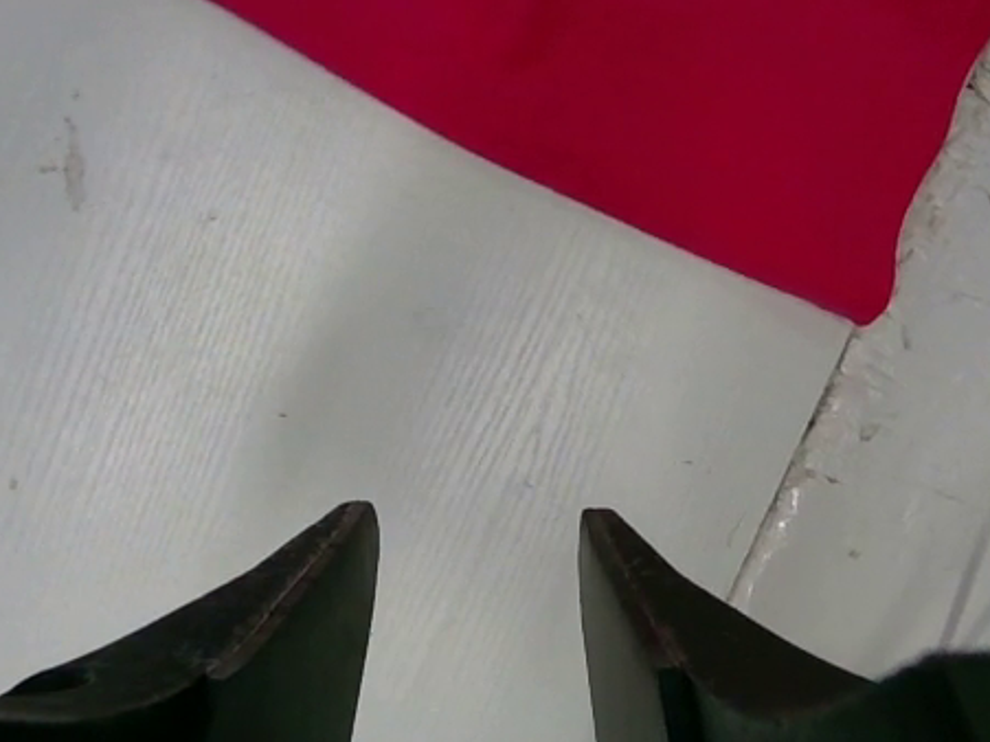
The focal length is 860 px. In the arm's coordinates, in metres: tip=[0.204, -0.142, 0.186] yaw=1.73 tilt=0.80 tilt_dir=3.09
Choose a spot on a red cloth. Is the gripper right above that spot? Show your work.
Red cloth: pixel (729, 66)
Going straight down, the gripper lands at: (397, 425)
Gap right in the picture ≈ 0.123 m
Gap up in the picture ≈ 0.133 m
Picture right, in the arm's axes = (cos(yaw), sin(yaw)) = (cos(1.73), sin(1.73)) = (-0.159, 0.987)
Picture up, in the arm's axes = (-sin(yaw), cos(yaw)) = (-0.987, -0.159)
Move = gap right * picture right + gap up * picture up = 0.123 * (-0.159, 0.987) + 0.133 * (-0.987, -0.159) = (-0.151, 0.100) m
Target = tip + move = (0.204, -0.142) + (-0.151, 0.100) = (0.053, -0.042) m
Length of the move = sqrt((-0.151)^2 + 0.100^2) = 0.181 m
Lined up (within 0.02 m)? 0.181 >= 0.02, so no
